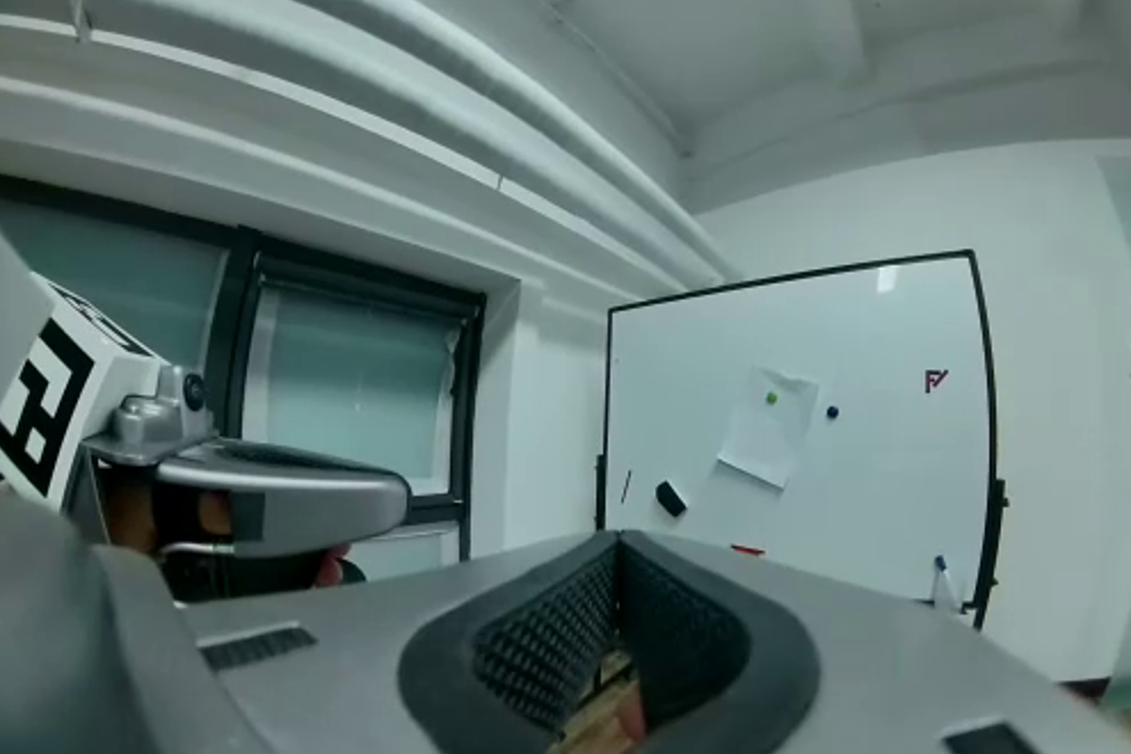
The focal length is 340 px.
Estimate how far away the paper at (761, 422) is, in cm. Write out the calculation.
Actual size ≈ 20.7 cm
Endpoints: (734, 413), (803, 437)
Size in pixels = √((803 − 734)² + (437 − 413)²) = 73 px
Depth = focal length × actual size / size in pixels = 340 × 20.7 / 73 = 96.4 cm
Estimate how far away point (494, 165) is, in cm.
90.3
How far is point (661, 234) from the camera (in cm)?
144.2
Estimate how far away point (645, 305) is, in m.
1.259
